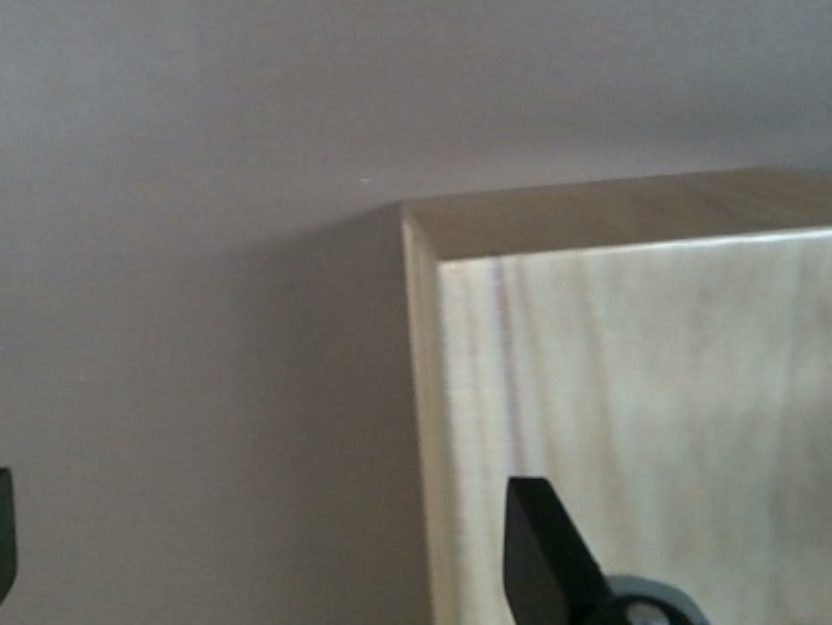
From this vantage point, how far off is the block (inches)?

15.7

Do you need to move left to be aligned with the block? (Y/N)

N

